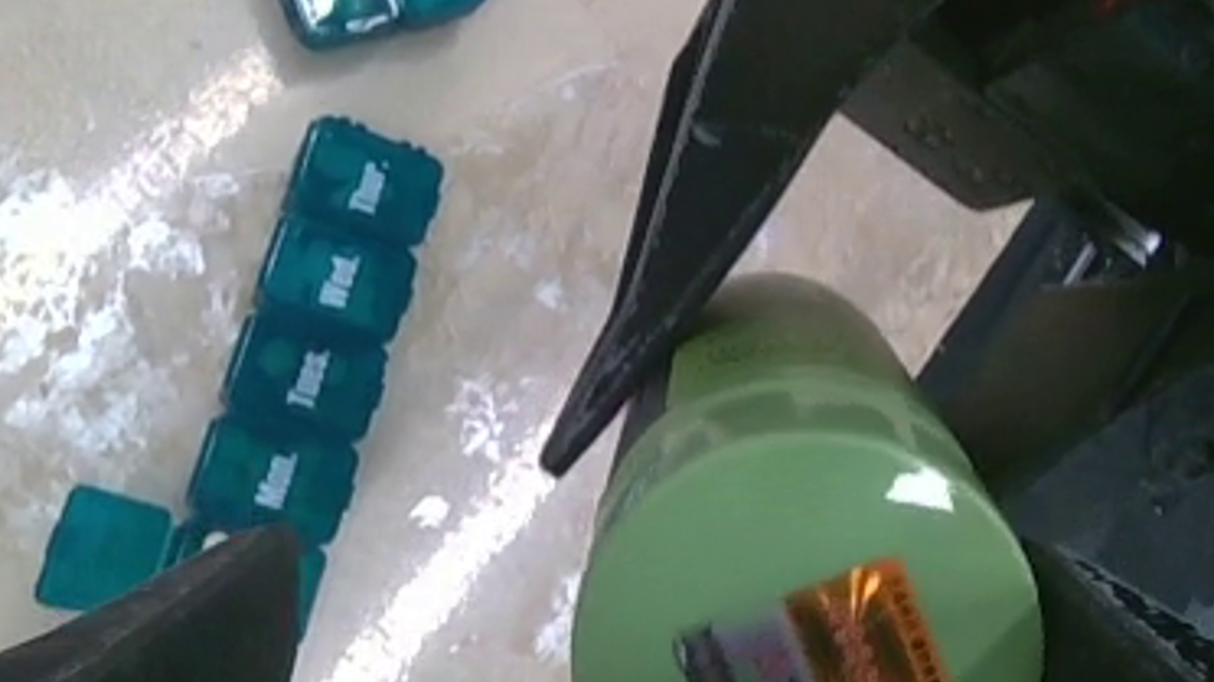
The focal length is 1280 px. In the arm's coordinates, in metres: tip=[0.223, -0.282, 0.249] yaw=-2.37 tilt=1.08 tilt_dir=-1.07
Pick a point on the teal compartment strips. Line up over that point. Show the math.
Teal compartment strips: pixel (311, 350)
Going straight down, the gripper lands at: (649, 556)
Gap right in the picture: about -0.006 m
Gap up in the picture: about 0.057 m
Picture right, in the arm's axes = (cos(yaw), sin(yaw)) = (cos(-2.37), sin(-2.37)) = (-0.717, -0.697)
Picture up, in the arm's axes = (-sin(yaw), cos(yaw)) = (0.697, -0.717)
Move = gap right * picture right + gap up * picture up = -0.006 * (-0.717, -0.697) + 0.057 * (0.697, -0.717) = (0.044, -0.037) m
Target = tip + move = (0.223, -0.282) + (0.044, -0.037) = (0.267, -0.319) m
Length of the move = sqrt(0.044^2 + (-0.037)^2) = 0.057 m
Lined up to begin with (within 0.02 m)? 0.057 >= 0.02, so no
